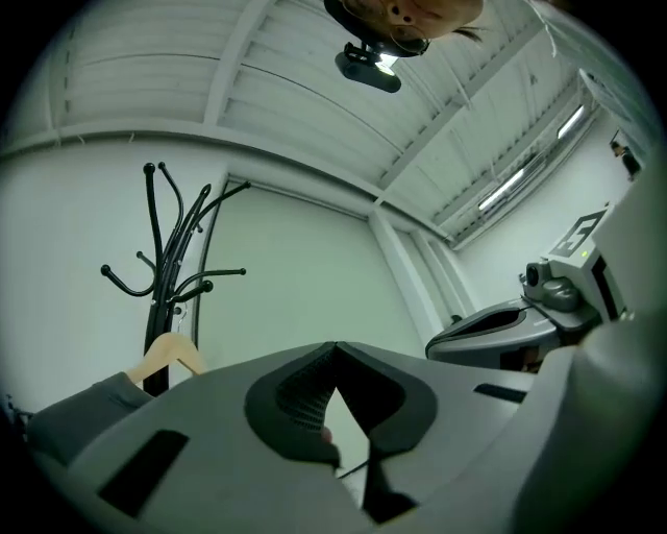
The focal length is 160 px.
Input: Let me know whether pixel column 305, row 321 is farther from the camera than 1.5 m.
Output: Nope.
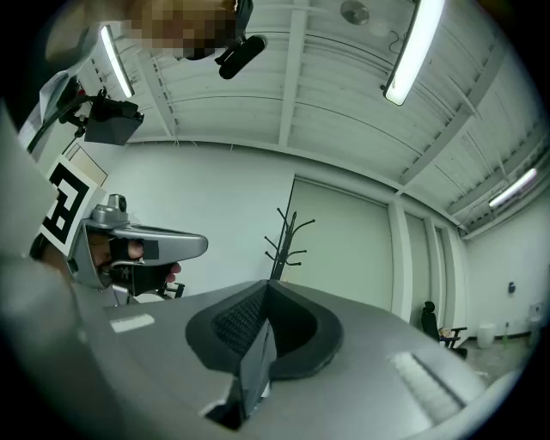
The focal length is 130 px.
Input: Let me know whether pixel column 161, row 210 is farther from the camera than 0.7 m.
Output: Yep.
